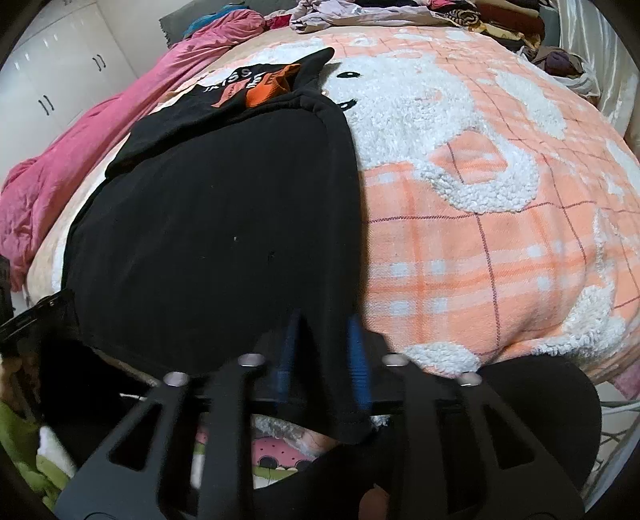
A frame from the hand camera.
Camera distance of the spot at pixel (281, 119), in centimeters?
20.0 cm
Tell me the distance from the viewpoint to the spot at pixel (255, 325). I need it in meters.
0.120 m
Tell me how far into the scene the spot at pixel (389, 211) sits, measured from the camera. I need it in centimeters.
13.3 cm
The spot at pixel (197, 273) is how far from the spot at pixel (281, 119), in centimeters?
15.4 cm
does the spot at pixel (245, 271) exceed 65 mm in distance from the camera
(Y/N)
Y
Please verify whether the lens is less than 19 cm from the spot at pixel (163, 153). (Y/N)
N
